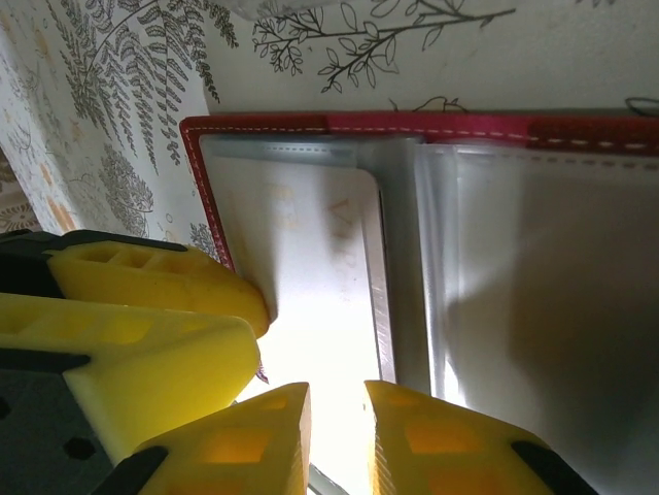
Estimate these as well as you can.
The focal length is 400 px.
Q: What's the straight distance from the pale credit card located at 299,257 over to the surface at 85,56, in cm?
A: 14.3 centimeters
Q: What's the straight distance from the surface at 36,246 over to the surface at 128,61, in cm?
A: 7.2 centimeters
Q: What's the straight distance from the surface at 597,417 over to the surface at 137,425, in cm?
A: 8.8 centimeters
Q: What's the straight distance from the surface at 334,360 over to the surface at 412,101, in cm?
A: 7.4 centimeters
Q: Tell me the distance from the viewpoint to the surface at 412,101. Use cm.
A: 7.2 centimeters
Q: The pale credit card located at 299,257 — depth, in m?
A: 0.102 meters
